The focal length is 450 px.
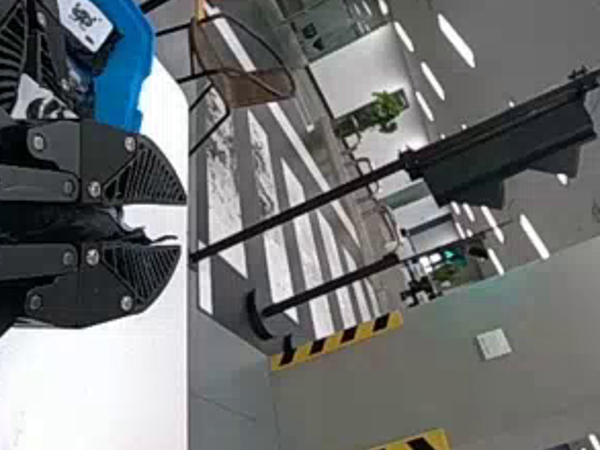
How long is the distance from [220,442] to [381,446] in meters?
0.783

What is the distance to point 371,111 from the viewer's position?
6.579m

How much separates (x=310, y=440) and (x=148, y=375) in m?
2.066

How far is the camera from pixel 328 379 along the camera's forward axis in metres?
2.376

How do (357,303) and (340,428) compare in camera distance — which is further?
(357,303)

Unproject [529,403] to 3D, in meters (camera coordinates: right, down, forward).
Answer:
(0.988, 0.772, 1.863)

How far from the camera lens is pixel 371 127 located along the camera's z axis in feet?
21.759

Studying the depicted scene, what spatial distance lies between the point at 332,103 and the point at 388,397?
5.286 m

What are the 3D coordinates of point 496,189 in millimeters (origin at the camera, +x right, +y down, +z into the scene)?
(872, -159, 1925)

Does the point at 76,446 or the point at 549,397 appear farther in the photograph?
the point at 549,397

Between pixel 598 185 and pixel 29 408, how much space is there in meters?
5.106

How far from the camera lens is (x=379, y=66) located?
21.373 ft

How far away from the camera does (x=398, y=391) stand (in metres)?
2.162

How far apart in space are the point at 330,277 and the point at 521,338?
2234 mm

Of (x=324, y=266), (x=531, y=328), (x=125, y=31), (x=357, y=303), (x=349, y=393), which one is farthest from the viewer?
(x=357, y=303)

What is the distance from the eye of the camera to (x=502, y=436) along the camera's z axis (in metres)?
1.912

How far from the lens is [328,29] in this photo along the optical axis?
640.7 cm

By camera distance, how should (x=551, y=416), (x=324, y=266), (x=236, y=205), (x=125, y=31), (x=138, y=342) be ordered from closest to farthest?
(x=138, y=342) < (x=125, y=31) < (x=551, y=416) < (x=236, y=205) < (x=324, y=266)

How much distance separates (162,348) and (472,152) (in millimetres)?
1727

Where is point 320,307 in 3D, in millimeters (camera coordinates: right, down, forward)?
(167, 651, 3499)

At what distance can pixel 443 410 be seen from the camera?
2015mm

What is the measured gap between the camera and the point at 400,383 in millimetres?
2179

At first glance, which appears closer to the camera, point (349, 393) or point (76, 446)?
point (76, 446)
